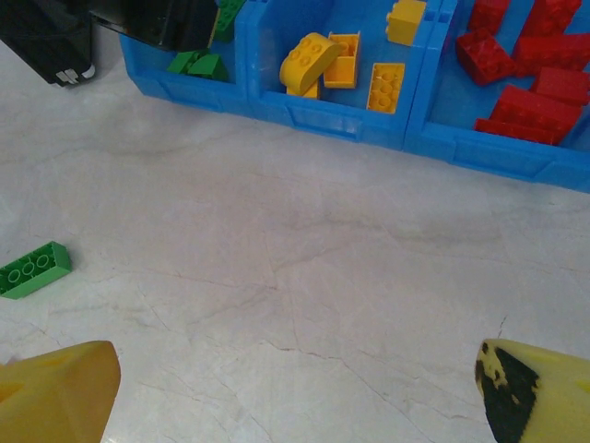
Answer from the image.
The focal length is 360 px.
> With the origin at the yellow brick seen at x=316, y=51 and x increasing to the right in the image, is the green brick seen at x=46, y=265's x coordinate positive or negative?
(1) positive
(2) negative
2
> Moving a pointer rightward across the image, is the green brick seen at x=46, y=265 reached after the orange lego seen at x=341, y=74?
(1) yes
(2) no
2
